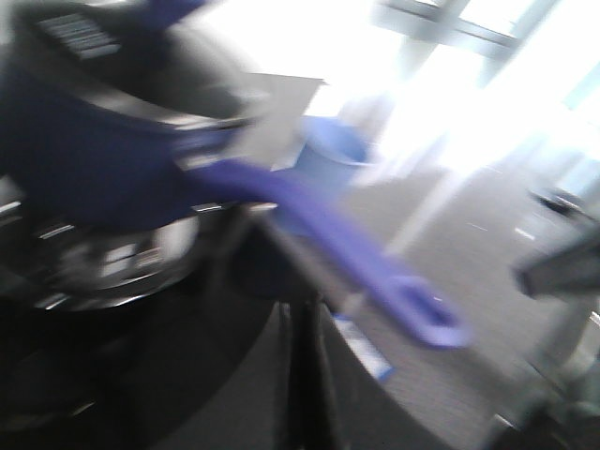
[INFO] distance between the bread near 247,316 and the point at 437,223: not in this picture
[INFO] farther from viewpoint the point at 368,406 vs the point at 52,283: the point at 52,283
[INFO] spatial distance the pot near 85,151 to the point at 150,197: 42 millimeters
